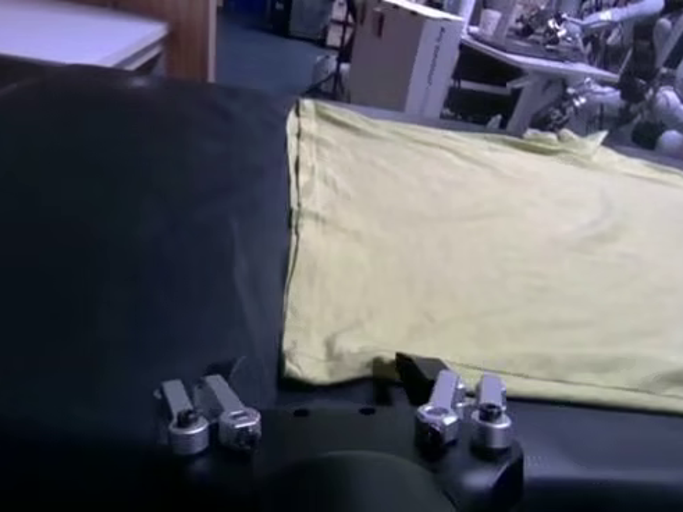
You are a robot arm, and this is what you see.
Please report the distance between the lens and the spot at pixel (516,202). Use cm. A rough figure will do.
47 cm.
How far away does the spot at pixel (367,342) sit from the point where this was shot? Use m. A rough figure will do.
0.26 m.
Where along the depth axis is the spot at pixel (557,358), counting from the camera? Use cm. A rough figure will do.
28 cm.
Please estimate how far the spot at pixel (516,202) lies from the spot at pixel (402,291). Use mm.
224 mm.
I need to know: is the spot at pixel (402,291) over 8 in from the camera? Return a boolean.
True
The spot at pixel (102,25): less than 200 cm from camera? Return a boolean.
True
